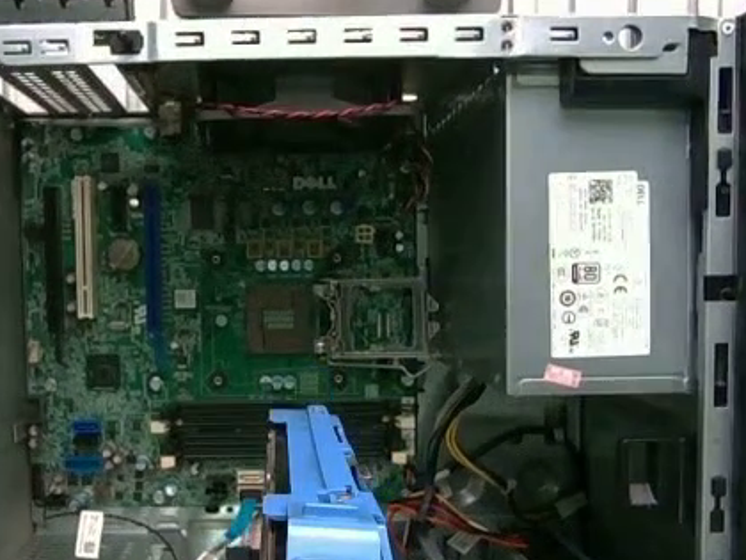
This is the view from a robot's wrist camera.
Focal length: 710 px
1. Let's figure out how wide the square chip at pixel [279, 310] is. I need it in centimeters. No need to be exact. Write numbers in words.
four centimetres
2. From where this photo was taken, how far away is the square chip at pixel [279, 310], in centimeters? No need to be exact. Write numbers in words.
forty-three centimetres
